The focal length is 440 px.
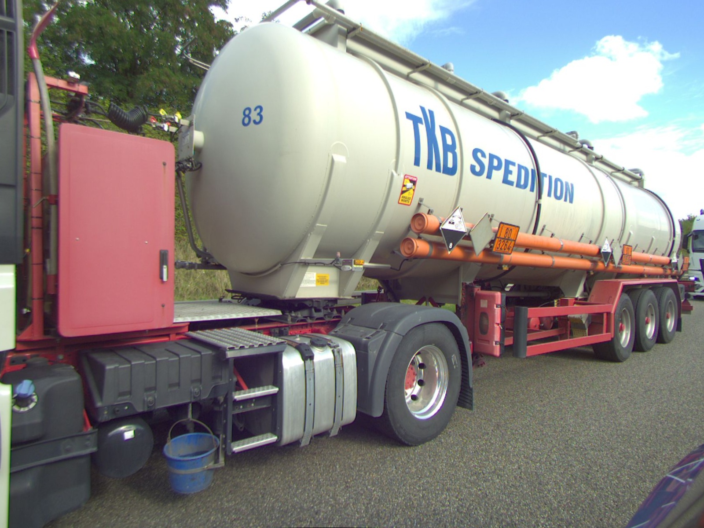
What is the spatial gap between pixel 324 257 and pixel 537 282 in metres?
5.10

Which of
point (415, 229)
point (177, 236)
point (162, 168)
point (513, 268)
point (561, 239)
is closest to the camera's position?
point (177, 236)

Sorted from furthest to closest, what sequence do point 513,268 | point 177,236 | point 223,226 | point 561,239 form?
point 513,268
point 561,239
point 223,226
point 177,236

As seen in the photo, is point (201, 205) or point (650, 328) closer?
point (201, 205)

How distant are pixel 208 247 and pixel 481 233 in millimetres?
2623

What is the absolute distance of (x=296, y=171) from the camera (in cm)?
313

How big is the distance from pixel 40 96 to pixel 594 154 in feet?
27.1

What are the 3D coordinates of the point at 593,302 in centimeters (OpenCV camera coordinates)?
(362, 56, 679)

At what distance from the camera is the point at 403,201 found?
12.7 ft

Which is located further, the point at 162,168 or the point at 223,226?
the point at 223,226

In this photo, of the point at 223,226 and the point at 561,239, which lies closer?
the point at 223,226

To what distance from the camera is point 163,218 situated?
250 centimetres

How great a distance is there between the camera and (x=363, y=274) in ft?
13.2

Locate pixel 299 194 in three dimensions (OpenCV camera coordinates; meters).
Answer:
(-0.39, -0.49, 3.18)

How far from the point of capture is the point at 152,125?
2.88 metres

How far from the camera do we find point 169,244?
8.28ft

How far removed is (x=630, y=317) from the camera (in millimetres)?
7242

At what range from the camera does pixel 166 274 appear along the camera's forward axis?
8.23 feet

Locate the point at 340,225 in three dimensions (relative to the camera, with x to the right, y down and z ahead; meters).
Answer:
(-0.09, -0.30, 3.52)

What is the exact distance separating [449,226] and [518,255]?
1.49 meters

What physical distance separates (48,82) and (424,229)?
2.78 meters

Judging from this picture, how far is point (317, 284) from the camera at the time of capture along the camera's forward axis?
3896mm

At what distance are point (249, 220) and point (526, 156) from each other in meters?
3.53
